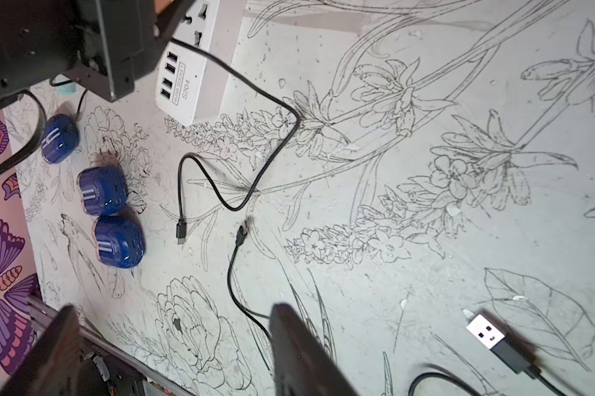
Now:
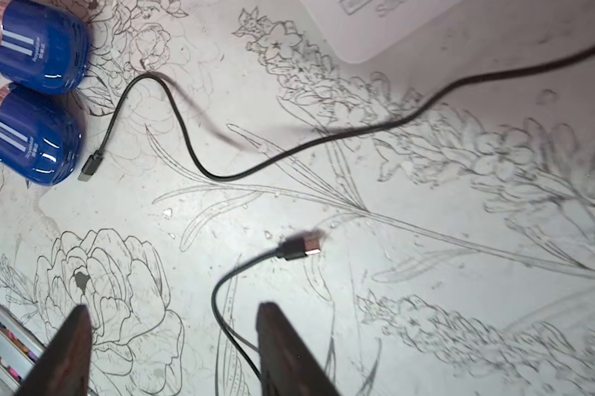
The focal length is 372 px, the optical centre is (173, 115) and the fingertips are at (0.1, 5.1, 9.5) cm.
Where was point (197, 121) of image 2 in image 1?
[176, 188]
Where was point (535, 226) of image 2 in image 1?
[320, 151]
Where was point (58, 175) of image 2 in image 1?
[134, 258]
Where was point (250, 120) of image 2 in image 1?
[193, 172]
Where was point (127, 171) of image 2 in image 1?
[164, 236]
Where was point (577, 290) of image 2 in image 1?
[359, 176]
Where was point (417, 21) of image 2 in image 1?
[196, 92]
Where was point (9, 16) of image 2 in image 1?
[82, 182]
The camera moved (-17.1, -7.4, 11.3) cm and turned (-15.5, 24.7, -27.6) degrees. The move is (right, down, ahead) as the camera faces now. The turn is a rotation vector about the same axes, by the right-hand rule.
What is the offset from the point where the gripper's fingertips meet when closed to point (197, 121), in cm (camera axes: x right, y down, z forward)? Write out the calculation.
In image 1: (176, 188)
Lens distortion: small
Corrected for the turn = (176, 188) rotated by (15.5, -24.7, 27.6) degrees = (-1, 42)
Parallax in x = -1 − 197 = -198 px
Pixels from centre = -1 − 173 = -174 px
Depth = (focal length × move right − pixels from centre × move ahead) ÷ parallax = (372 × (-17.1) − (-174) × 11.3) ÷ (-198) = (-6361.2 − (-1966.2)) ÷ (-198) = -4395 ÷ (-198) = 22.2 cm
Right of the camera = (x − centre x) × depth ÷ focal length = (197 − 173) × 22.2 ÷ 372 = 1.4 cm
Down from the camera = (y − centre y) × depth ÷ focal length = (121 − 115) × 22.2 ÷ 372 = 0.4 cm
From the fingertips = (right, down, depth) − fingertips = (1.4, 0.4, 22.2) − (0.1, 5.1, 9.5) = (1.3, -4.7, 12.7) cm
Between the fingers? no
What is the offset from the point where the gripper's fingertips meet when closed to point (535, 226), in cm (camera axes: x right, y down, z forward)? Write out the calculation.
In image 1: (320, 151)
Lens distortion: small
Corrected for the turn = (320, 151) rotated by (15.5, -24.7, 27.6) degrees = (150, 76)
Parallax in x = 150 − 535 = -385 px
Pixels from centre = 150 − 173 = -23 px
Depth = (focal length × move right − pixels from centre × move ahead) ÷ parallax = (372 × (-17.1) − (-23) × 11.3) ÷ (-385) = (-6361.2 − (-259.9)) ÷ (-385) = -6101.3 ÷ (-385) = 15.8 cm
Right of the camera ≈ 15.4 cm
Down from the camera ≈ 4.4 cm
From the fingertips = (right, down, depth) − fingertips = (15.4, 4.4, 15.8) − (0.1, 5.1, 9.5) = (15.3, -0.7, 6.3) cm
Between the fingers? no
